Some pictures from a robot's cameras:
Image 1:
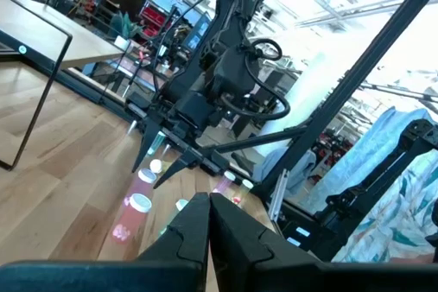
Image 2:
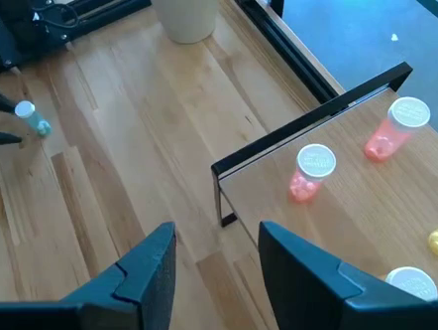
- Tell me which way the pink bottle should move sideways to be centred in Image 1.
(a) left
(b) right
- b
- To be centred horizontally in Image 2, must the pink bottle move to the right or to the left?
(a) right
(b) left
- b
